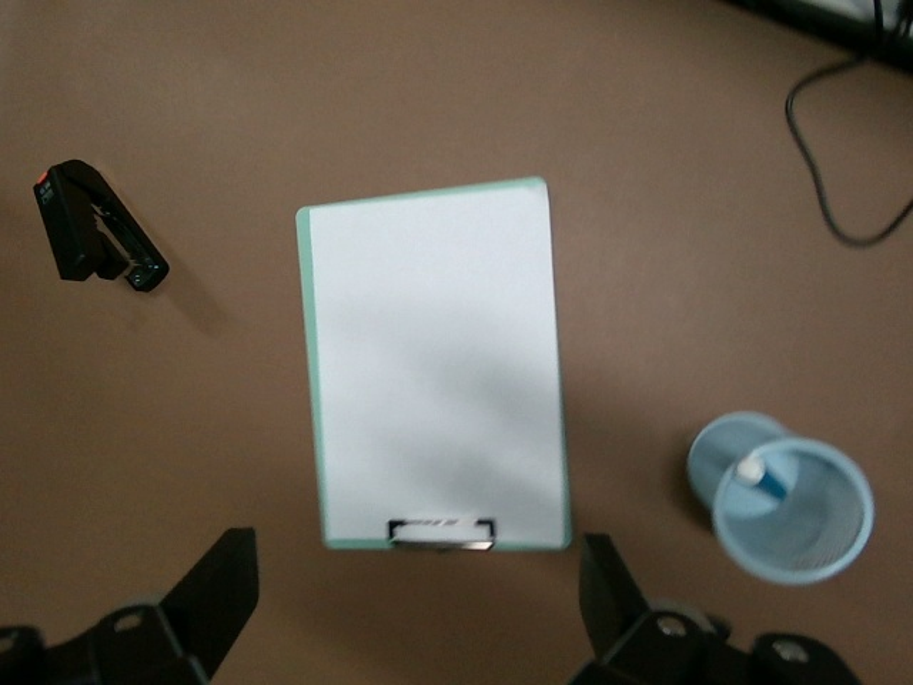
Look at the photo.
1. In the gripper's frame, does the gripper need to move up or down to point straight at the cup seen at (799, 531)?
Down
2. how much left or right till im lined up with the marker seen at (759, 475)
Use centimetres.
Right: 18.7 centimetres
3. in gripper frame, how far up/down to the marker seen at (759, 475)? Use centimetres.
Down: 3.5 centimetres
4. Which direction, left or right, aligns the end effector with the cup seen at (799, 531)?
Right
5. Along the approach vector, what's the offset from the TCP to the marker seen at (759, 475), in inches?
6.0 inches
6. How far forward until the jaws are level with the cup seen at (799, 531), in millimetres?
202 millimetres
